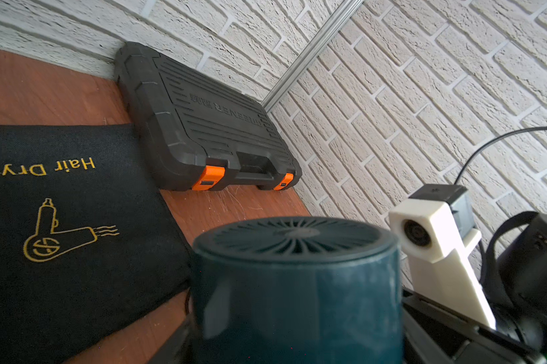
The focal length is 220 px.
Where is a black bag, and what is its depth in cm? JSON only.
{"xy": [88, 257], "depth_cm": 23.0}
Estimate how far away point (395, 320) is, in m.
0.07
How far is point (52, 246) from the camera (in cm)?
21.5
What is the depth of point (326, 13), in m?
0.66
